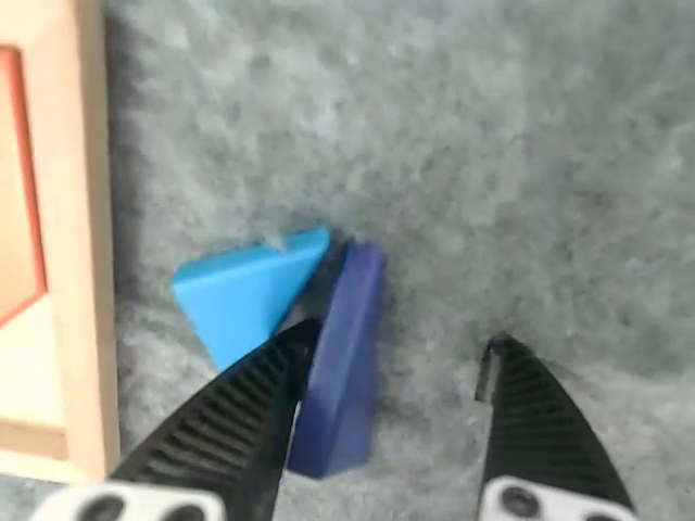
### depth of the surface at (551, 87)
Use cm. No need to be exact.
9 centimeters

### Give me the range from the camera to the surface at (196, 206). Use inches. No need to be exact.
4 inches

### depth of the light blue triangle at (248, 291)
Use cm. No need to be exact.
10 centimeters

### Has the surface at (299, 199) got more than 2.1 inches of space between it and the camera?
yes

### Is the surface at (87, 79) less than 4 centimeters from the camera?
no

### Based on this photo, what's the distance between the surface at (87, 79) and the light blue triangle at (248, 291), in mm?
49 millimeters

